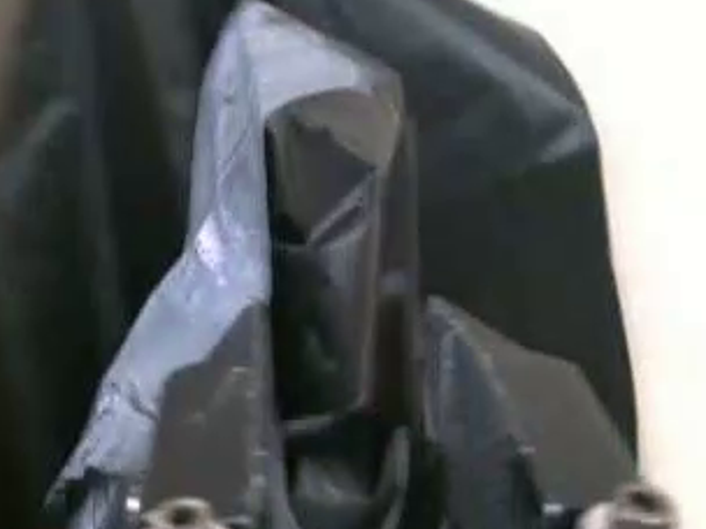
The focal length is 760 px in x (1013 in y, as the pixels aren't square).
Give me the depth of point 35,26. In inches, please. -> 9.8 in.
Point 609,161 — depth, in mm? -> 286 mm.
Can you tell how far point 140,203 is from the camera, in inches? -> 10.0 in.
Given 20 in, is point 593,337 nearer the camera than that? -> Yep.
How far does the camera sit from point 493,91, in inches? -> 10.3 in.
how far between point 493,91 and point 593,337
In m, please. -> 0.076 m.
